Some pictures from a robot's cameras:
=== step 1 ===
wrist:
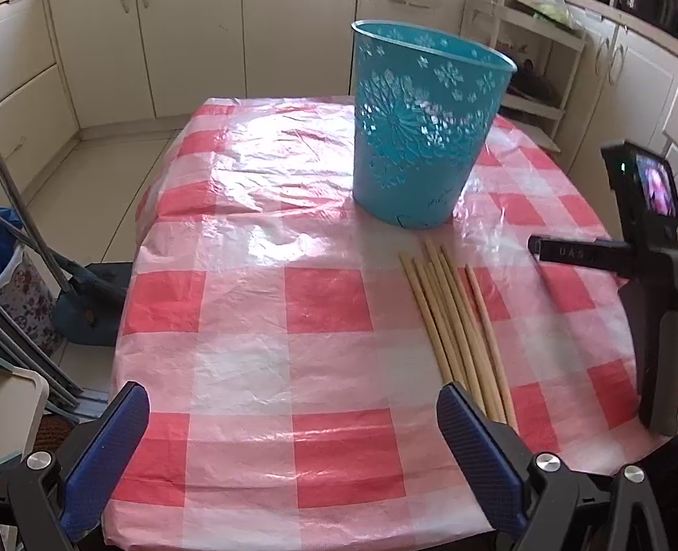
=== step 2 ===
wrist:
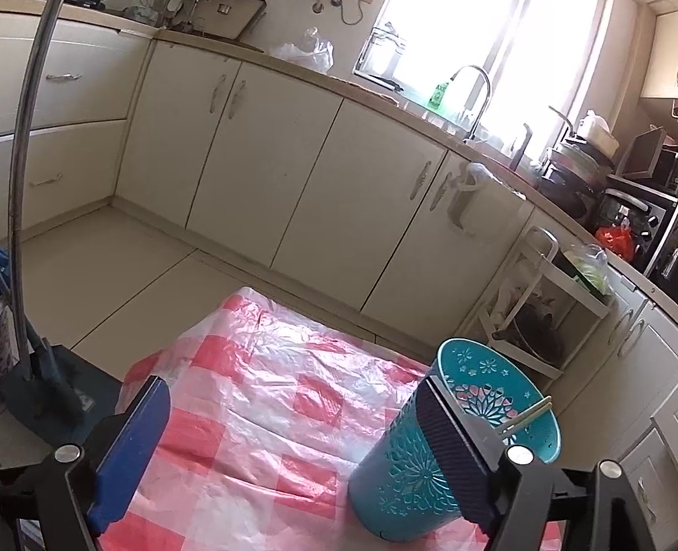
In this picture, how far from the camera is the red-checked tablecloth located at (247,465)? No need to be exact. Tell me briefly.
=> Somewhere near 262 mm.
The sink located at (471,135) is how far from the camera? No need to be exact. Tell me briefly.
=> 1419 mm, roughly.
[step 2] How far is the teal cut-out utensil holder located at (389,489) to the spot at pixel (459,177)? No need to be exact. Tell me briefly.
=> 1050 mm
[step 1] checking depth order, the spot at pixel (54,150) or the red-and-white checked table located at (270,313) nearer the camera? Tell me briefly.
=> That would be the red-and-white checked table located at (270,313).
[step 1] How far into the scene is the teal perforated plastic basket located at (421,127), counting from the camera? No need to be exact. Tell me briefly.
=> It's roughly 235 mm from the lens.
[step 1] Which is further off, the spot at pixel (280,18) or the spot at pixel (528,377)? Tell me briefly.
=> That would be the spot at pixel (280,18).
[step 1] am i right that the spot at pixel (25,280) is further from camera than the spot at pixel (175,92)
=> No
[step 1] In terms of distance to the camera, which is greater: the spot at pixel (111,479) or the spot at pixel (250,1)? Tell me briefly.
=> The spot at pixel (250,1) is further.
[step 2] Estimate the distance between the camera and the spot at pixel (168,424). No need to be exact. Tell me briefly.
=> It's 255 mm away.
